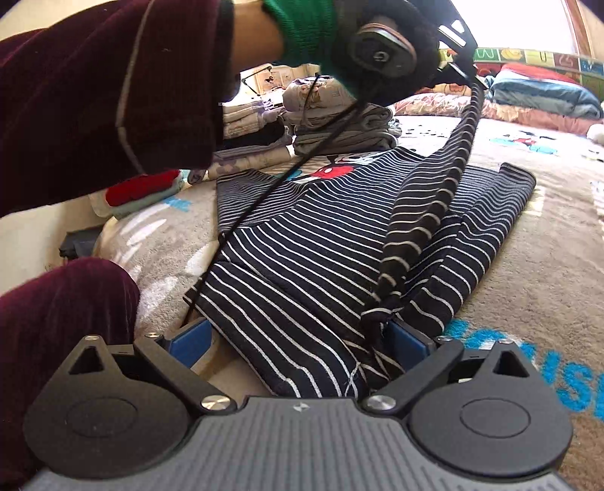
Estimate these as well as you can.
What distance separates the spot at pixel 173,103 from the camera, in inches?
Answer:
4.0
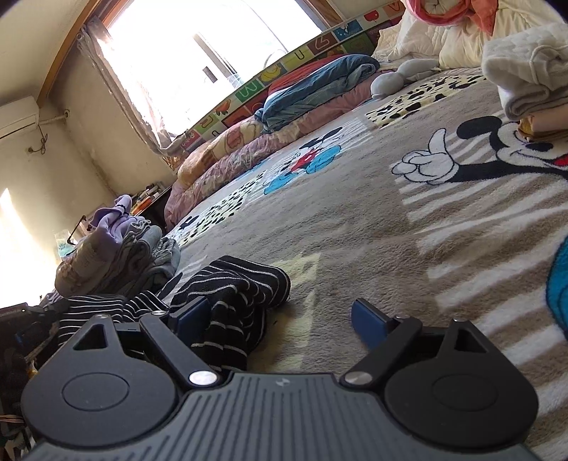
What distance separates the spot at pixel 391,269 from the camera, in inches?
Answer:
6.0
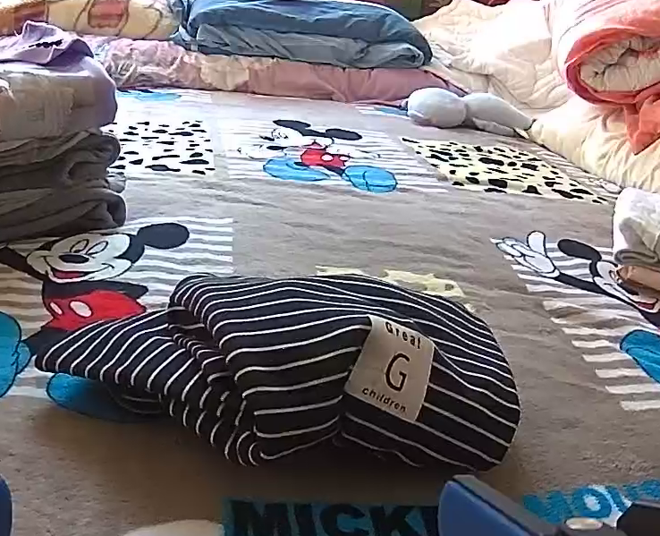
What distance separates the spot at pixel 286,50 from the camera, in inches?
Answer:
56.3
